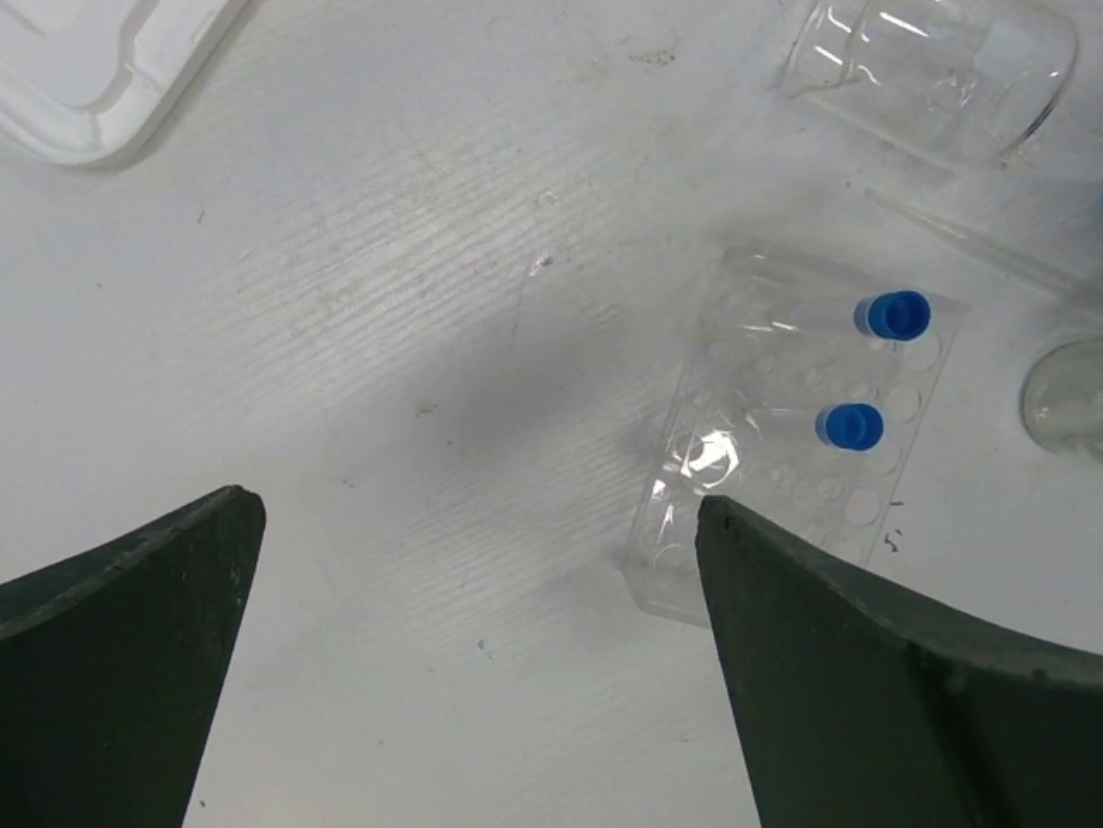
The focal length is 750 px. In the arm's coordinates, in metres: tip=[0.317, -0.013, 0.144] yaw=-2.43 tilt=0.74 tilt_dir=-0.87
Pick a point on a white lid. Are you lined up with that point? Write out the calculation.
White lid: at (71, 69)
Where the gripper would land if lowered vertically: (486, 415)
Offset right in the picture ≈ -0.147 m
Offset up in the picture ≈ 0.123 m
Picture right, in the arm's axes = (cos(yaw), sin(yaw)) = (cos(-2.43), sin(-2.43)) = (-0.757, -0.653)
Picture up, in the arm's axes = (-sin(yaw), cos(yaw)) = (0.653, -0.757)
Move = offset right × picture right + offset up × picture up = -0.147 × (-0.757, -0.653) + 0.123 × (0.653, -0.757) = (0.192, 0.003) m
New position = tip + move = (0.317, -0.013) + (0.192, 0.003) = (0.509, -0.010) m
Distance to move = √(0.192² + 0.003²) = 0.192 m
Lined up (within 0.02 m)? 0.192 ≥ 0.02, so no
